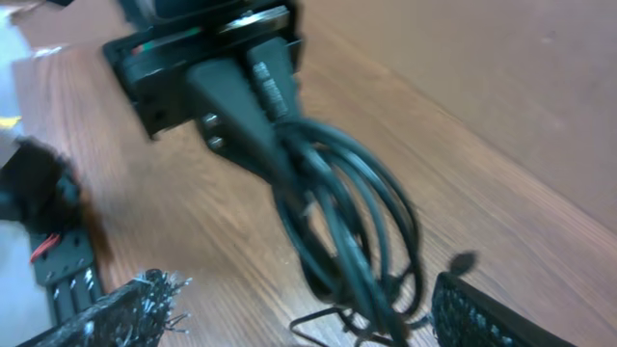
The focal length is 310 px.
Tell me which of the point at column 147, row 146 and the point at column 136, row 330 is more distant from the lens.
the point at column 147, row 146
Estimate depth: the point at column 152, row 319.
8.0 cm
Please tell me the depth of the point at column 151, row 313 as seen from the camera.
7.9 cm
